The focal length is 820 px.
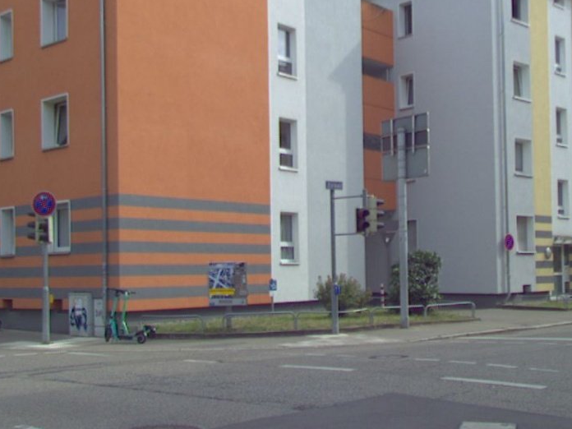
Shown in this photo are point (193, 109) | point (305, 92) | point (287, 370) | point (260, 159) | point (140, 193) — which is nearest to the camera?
point (287, 370)

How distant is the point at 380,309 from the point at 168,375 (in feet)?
51.0

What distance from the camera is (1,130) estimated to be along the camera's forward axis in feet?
79.2

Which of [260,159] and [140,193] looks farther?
[260,159]

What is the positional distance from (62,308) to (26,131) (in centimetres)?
505

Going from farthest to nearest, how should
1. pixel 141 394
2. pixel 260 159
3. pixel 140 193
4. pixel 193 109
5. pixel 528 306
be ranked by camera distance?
1. pixel 528 306
2. pixel 260 159
3. pixel 193 109
4. pixel 140 193
5. pixel 141 394

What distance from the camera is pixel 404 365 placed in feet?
46.3

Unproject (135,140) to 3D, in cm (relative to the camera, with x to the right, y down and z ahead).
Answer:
(-375, -177, 2063)

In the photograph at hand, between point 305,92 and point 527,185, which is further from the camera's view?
point 527,185

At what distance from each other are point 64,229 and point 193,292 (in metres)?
4.14

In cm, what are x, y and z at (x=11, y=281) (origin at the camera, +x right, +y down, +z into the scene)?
(-771, 186, 2331)

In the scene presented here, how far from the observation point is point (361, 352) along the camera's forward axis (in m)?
17.8

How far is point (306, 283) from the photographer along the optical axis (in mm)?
25144

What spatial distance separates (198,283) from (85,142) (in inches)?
179

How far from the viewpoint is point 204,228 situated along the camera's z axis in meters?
22.2

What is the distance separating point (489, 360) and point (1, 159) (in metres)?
15.8

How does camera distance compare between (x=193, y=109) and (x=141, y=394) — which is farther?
(x=193, y=109)

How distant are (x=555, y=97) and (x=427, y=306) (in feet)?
43.2

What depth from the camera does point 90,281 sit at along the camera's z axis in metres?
20.8

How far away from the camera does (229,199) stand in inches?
902

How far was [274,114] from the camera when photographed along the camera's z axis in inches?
967

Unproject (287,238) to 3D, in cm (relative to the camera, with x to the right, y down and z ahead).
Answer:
(7, 74, 2521)

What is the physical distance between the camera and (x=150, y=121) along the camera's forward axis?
69.0ft
